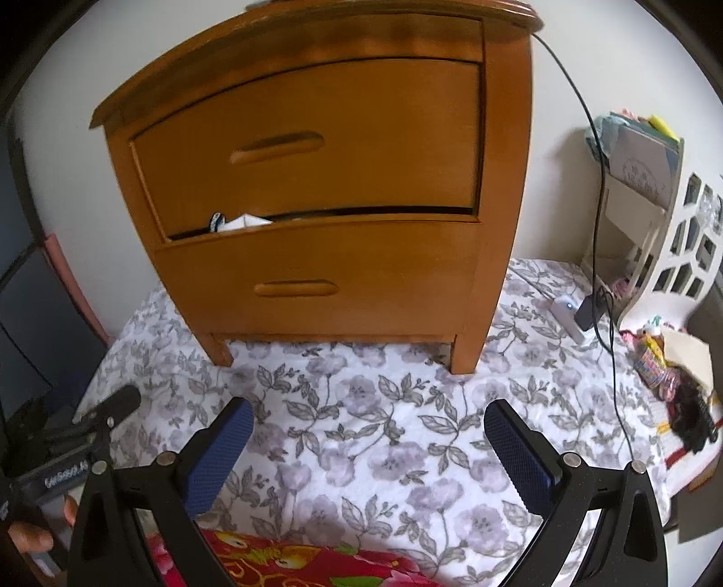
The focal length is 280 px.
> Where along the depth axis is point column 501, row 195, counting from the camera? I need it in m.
It's roughly 0.228 metres from the lens.
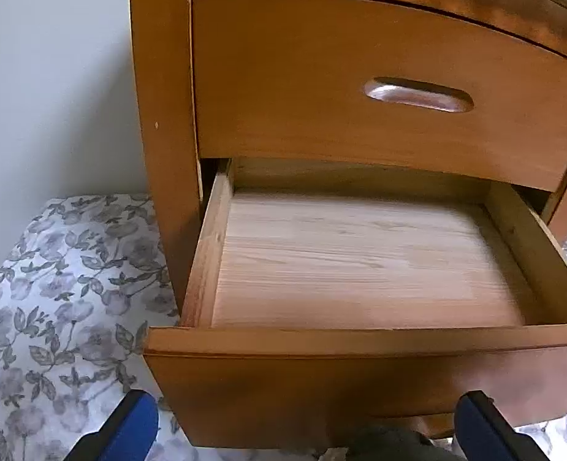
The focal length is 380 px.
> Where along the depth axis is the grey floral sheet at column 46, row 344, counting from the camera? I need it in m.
It's roughly 0.466 metres from the lens.
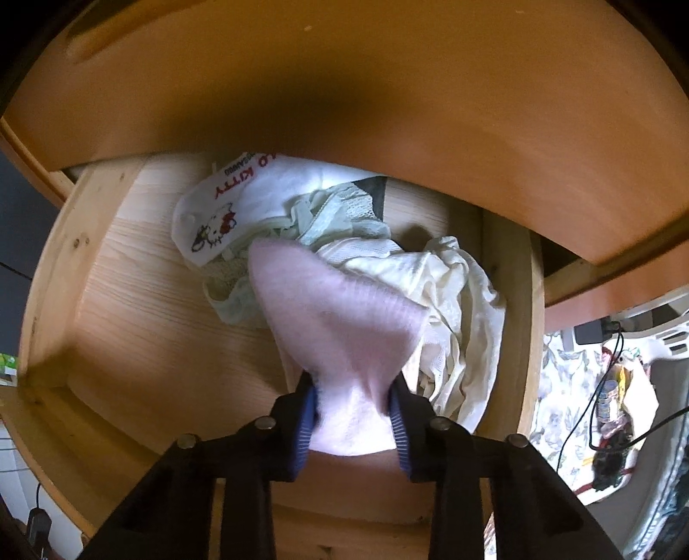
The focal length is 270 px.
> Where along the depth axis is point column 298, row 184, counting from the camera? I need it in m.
It's roughly 0.138 metres from the lens.
